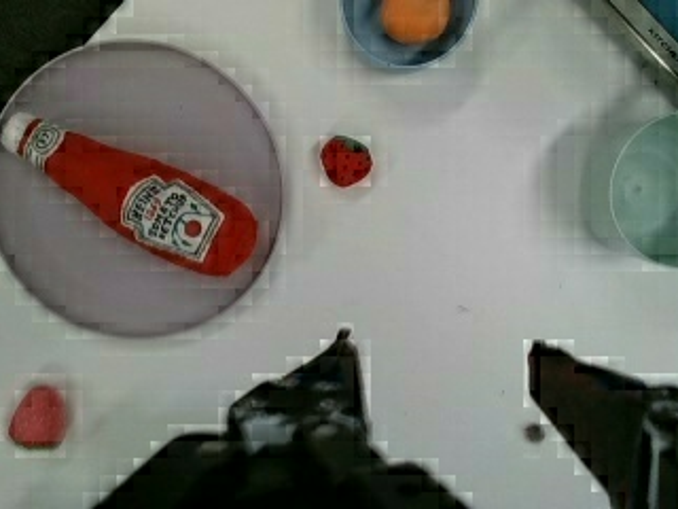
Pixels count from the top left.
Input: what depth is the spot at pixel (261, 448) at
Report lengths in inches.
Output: 4.3 in
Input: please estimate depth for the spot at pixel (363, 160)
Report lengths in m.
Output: 0.578 m
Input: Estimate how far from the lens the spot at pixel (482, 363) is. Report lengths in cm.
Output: 59.0 cm
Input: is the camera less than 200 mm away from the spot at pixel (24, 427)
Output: no
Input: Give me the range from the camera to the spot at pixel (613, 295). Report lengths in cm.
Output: 59.3 cm
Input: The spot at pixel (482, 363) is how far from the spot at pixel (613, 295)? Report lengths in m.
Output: 0.132 m
